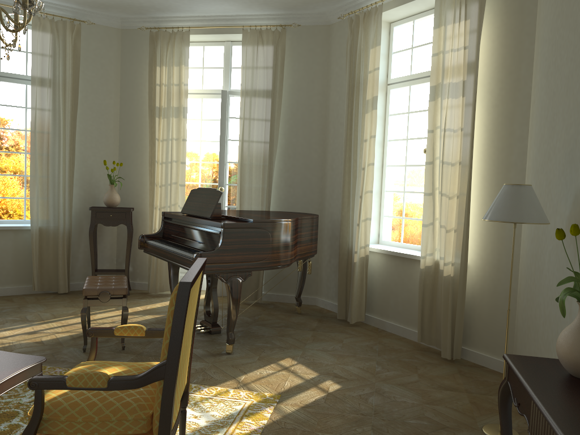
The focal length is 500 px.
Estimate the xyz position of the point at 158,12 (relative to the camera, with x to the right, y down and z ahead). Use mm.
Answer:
(-1651, -2578, 6325)

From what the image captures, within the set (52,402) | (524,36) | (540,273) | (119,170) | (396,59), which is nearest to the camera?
(52,402)

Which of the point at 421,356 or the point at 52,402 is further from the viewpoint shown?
the point at 421,356

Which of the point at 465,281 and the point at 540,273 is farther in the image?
the point at 465,281

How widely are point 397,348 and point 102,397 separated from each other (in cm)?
326

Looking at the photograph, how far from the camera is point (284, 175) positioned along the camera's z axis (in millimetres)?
6380

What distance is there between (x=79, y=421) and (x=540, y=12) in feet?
13.6

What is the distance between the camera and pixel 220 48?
679 cm

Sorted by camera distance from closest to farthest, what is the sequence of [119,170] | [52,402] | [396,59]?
[52,402], [396,59], [119,170]

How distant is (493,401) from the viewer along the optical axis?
3.62m

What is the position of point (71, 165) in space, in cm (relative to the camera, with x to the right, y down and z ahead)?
(-276, -66, 635)

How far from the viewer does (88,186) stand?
6.63 meters

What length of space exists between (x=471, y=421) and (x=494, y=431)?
0.18 metres

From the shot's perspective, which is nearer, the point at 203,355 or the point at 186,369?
the point at 186,369

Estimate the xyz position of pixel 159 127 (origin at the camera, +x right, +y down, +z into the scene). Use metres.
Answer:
(-1.68, -1.17, 6.48)

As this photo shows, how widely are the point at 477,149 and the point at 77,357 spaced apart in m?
3.85

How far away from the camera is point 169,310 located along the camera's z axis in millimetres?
2023

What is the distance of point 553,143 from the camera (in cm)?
340

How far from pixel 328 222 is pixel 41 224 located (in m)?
3.59

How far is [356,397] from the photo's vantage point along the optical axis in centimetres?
358

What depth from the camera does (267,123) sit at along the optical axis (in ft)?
20.4

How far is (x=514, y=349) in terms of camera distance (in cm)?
411

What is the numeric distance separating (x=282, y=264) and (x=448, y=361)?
1703 mm
